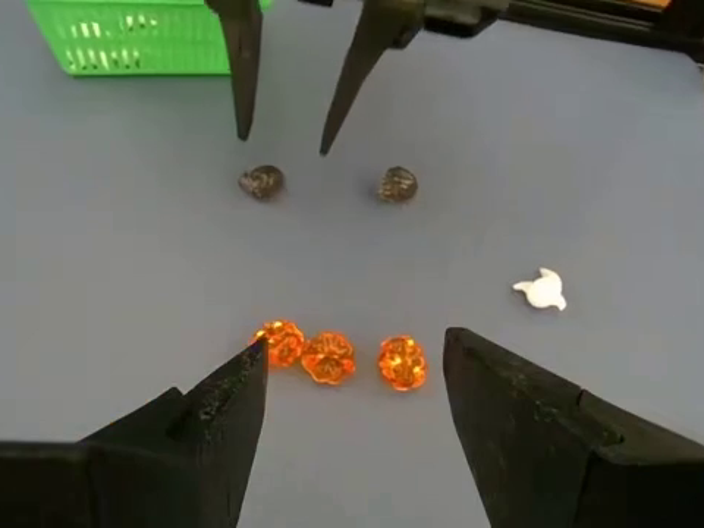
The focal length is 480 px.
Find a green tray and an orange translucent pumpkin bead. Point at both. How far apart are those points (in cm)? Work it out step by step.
Green tray: at (129, 37), depth: about 30.0 cm
Orange translucent pumpkin bead: at (404, 365), depth: about 20.6 cm
Difference across the image: about 24.4 cm
Depth difference = 30.0 - 20.6 = 9.4 cm
Straight-line distance = sqrt(difference across the image^2 + depth difference^2) = sqrt(24.4^2 + 9.4^2) = 26.1 cm
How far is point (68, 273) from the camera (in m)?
0.23
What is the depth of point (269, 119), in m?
0.32
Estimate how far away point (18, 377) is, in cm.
19.3
